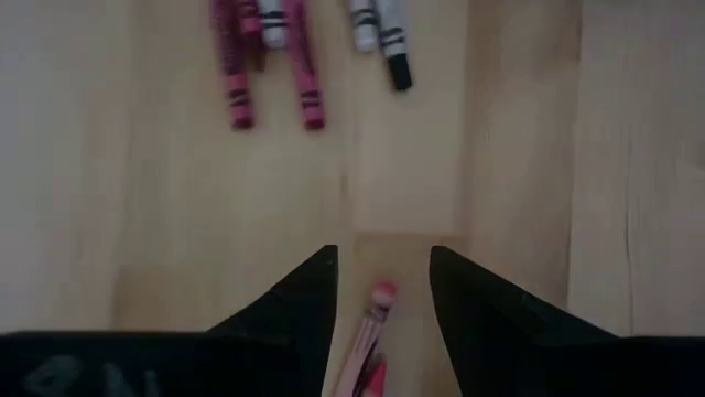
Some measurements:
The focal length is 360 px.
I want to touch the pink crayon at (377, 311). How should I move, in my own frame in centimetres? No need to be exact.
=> 0 centimetres to the left, 3 centimetres down and 2 centimetres forward
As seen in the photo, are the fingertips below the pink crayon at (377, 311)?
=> no
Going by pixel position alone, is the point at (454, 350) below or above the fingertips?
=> below
